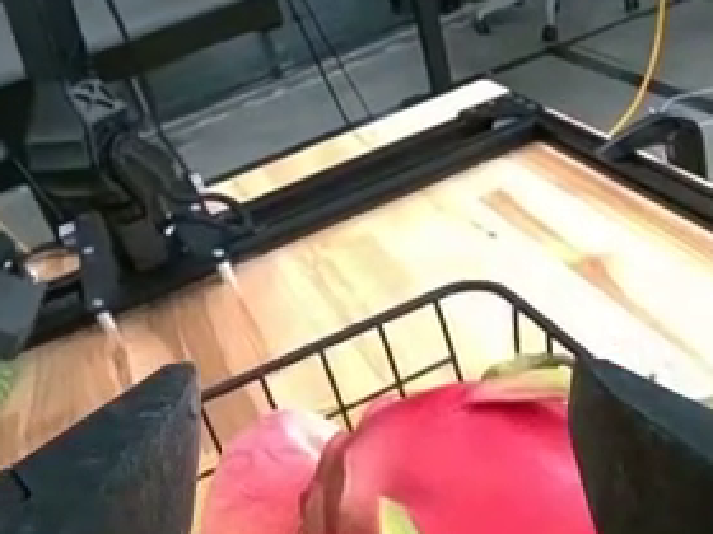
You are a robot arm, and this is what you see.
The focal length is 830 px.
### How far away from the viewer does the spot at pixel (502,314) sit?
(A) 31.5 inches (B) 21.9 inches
(B)

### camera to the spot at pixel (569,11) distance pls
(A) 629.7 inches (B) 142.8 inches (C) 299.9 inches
(B)

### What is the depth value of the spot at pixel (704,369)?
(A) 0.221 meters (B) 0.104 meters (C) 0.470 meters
(C)

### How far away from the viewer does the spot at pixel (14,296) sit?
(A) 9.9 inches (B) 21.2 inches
(B)

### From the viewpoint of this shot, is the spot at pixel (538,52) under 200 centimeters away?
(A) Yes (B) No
(B)

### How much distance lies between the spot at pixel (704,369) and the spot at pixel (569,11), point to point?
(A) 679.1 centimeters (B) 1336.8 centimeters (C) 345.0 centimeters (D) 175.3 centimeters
(C)

